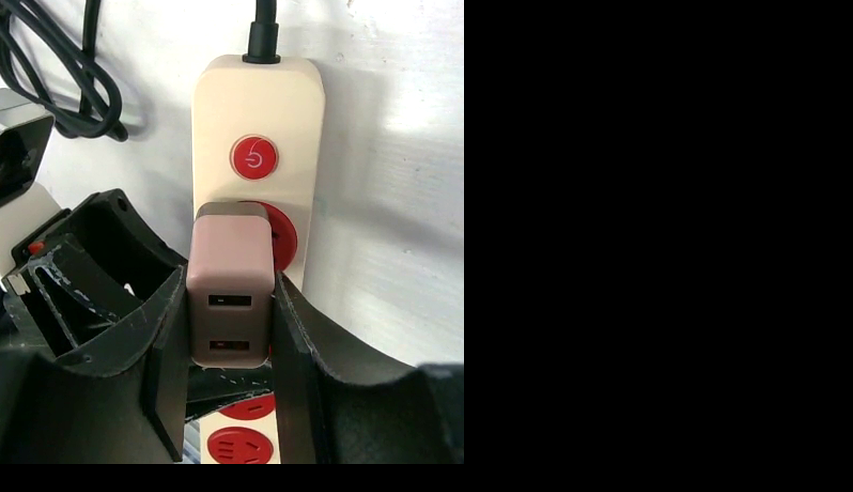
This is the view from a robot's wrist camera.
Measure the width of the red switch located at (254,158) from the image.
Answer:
roughly 0.6 in
